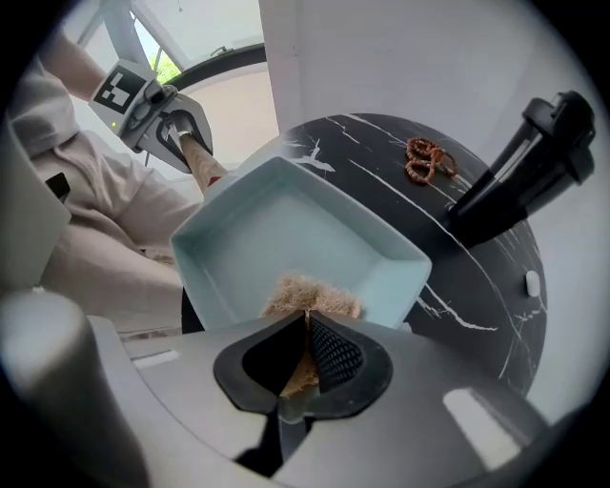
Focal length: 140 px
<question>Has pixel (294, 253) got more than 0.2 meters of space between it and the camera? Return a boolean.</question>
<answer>False</answer>
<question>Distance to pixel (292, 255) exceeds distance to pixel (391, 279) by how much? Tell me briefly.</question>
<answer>Around 0.028 meters, I think.</answer>
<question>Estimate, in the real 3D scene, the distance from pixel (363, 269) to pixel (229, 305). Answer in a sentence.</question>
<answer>My estimate is 0.133 meters.</answer>
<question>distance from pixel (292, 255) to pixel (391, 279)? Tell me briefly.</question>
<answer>approx 0.094 meters</answer>
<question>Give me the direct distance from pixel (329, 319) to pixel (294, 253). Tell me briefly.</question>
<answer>Looks like 0.071 meters.</answer>
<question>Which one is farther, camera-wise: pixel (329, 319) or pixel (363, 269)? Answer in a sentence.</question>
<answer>Pixel (363, 269) is the farther one.</answer>
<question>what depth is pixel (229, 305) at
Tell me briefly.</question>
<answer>0.121 meters.</answer>
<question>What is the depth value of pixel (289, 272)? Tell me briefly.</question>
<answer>Depth: 0.134 meters.</answer>
